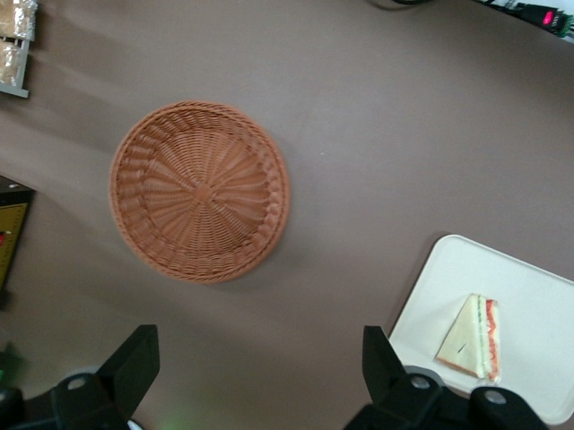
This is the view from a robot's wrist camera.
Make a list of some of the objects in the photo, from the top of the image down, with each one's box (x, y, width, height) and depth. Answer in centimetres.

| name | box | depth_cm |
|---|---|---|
| brown wicker basket | [110, 101, 180, 182] | 59.6 |
| yellow black box | [0, 176, 34, 115] | 57.7 |
| white tray | [390, 235, 184, 190] | 62.3 |

